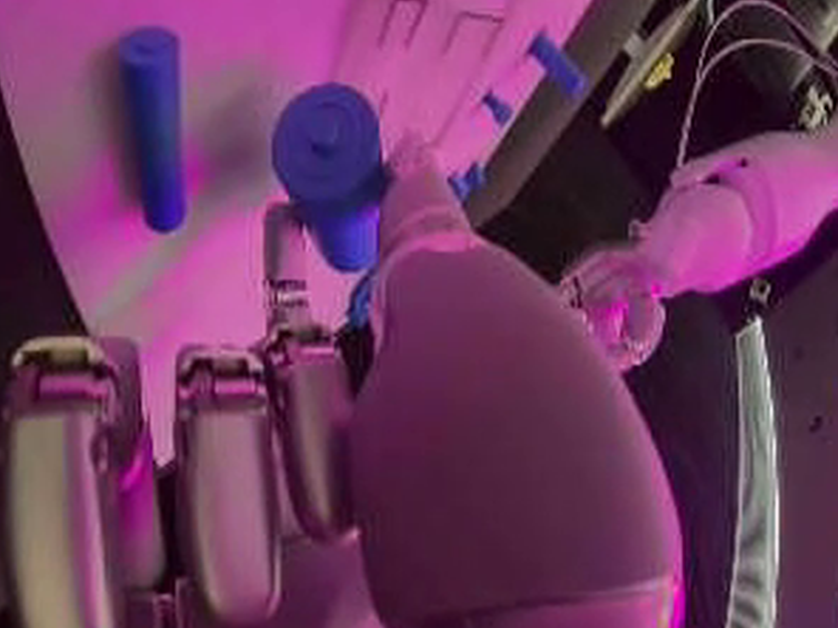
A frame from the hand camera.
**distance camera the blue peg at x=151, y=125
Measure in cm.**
about 7.7 cm

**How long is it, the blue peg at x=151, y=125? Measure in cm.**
about 4.8 cm

